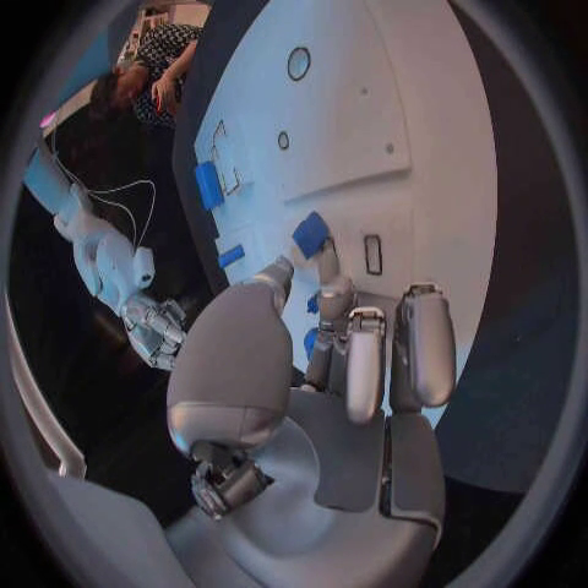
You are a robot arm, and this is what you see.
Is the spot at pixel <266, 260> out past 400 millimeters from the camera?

No

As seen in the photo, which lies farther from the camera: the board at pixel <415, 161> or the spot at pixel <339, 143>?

It would be the spot at pixel <339, 143>.

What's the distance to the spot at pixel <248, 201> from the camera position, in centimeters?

About 18.5 centimeters from the camera.

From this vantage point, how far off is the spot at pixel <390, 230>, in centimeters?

It's 8.8 centimeters away.

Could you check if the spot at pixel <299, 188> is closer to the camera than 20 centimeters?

Yes

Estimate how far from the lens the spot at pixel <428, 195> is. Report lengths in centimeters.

Its depth is about 6.6 centimeters.

